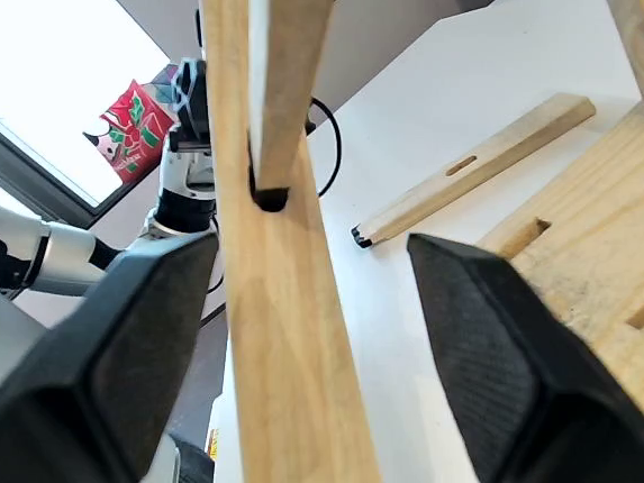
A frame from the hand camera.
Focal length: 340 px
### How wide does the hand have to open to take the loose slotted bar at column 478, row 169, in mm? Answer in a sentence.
The span of the loose slotted bar at column 478, row 169 from edge to edge is 33 millimetres.

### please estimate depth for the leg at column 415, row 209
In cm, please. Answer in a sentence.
The distance between the lens and the leg at column 415, row 209 is 35.1 centimetres.

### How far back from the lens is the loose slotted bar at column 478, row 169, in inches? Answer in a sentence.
From the viewpoint of this photo, the loose slotted bar at column 478, row 169 is 12.5 inches away.

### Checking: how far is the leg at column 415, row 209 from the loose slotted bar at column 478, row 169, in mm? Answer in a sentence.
The real-world distance between the leg at column 415, row 209 and the loose slotted bar at column 478, row 169 is approximately 68 millimetres.

